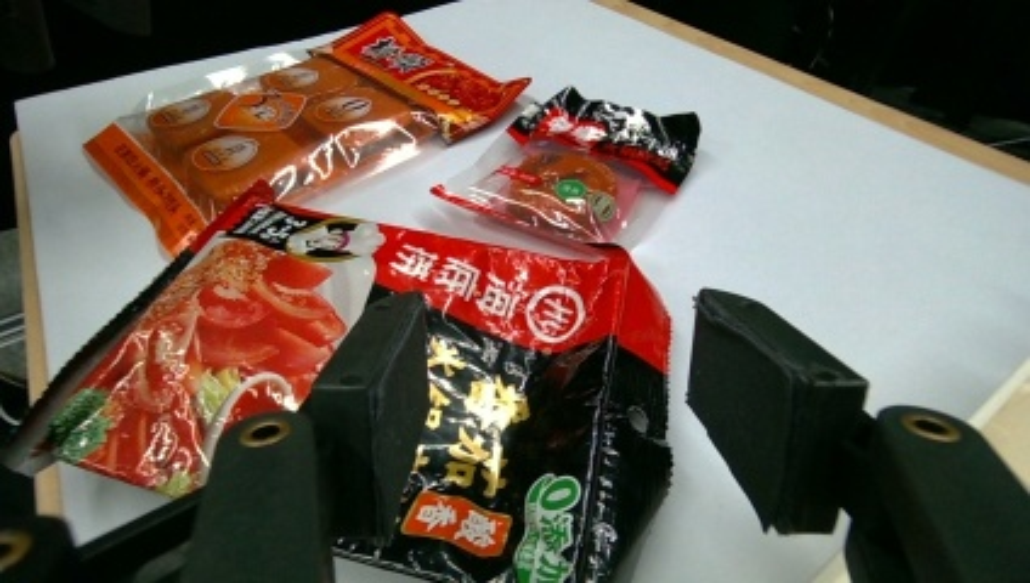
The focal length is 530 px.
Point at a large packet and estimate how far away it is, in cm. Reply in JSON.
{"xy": [319, 122], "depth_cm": 33.4}
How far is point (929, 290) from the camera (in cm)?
26.2
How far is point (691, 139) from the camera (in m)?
0.33
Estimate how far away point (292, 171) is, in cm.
30.7
